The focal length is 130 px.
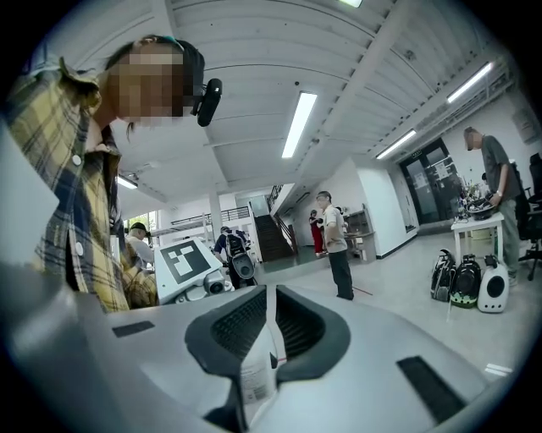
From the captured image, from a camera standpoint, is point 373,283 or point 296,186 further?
point 296,186

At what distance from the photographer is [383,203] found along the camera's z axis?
2763mm

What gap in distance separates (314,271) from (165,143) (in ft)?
13.80

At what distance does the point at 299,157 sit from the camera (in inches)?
112.64

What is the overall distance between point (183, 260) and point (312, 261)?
362.5 centimetres

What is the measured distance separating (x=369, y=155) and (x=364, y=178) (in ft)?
2.93

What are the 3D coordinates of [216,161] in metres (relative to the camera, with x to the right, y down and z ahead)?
(-0.970, -1.071, 2.077)

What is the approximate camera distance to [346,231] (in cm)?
349.0

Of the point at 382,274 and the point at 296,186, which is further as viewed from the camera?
the point at 296,186

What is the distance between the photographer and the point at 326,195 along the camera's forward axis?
5.205ft

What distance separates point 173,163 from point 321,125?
2834 mm

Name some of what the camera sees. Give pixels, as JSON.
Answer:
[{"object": "thin white printed strip", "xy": [257, 376]}]

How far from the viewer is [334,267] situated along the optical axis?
4.900 feet

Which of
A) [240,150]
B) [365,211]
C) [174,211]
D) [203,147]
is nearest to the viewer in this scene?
[203,147]

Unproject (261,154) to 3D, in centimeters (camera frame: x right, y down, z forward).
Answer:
(-19.1, -140.5, 248.6)

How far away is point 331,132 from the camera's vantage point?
6.097 feet

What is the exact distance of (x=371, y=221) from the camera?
269.2 cm

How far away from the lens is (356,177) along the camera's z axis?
2.89 m
